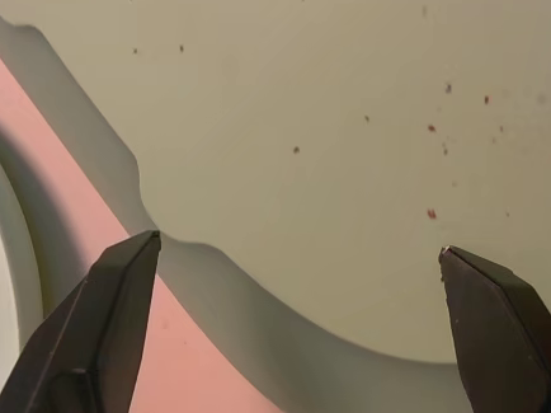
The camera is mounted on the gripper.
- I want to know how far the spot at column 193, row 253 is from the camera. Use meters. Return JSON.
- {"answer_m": 0.17}
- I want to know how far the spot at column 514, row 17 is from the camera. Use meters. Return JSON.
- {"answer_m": 0.12}
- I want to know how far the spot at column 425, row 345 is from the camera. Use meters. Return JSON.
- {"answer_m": 0.14}
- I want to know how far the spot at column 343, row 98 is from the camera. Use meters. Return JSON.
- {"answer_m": 0.14}
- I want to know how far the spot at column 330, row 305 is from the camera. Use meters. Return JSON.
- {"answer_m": 0.15}
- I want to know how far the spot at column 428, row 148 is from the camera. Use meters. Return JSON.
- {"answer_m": 0.14}
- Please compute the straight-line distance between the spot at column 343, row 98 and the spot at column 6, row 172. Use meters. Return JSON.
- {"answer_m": 0.15}
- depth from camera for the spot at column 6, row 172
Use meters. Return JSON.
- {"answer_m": 0.21}
